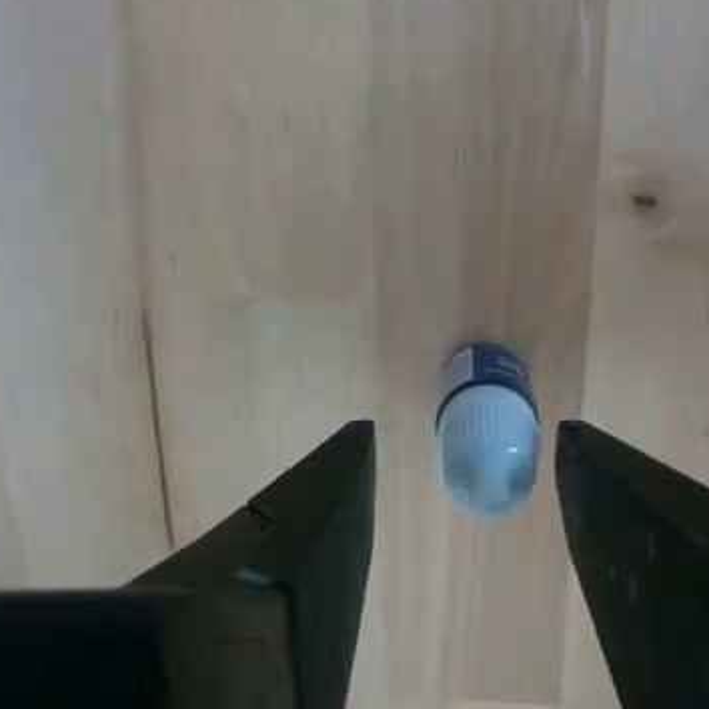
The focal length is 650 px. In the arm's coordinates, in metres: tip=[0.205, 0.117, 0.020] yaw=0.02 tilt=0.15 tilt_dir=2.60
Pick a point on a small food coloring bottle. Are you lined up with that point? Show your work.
Small food coloring bottle: at (485, 433)
Spot straight below the gripper: (479, 455)
Error right in the picture ≈ 0.001 m
Error up in the picture ≈ 0.005 m
Picture right, in the arm's axes = (cos(yaw), sin(yaw)) = (cos(0.02), sin(0.02)) = (1.000, 0.020)
Picture up, in the arm's axes = (-sin(yaw), cos(yaw)) = (-0.020, 1.000)
Move = error right * picture right + error up * picture up = 0.001 * (1.000, 0.020) + 0.005 * (-0.020, 1.000) = (0.001, 0.005) m
Target = tip + move = (0.205, 0.117) + (0.001, 0.005) = (0.206, 0.122) m
Length of the move = sqrt(0.001^2 + 0.005^2) = 0.005 m
Lined up (within 0.02 m)? 0.005 < 0.02, so yes
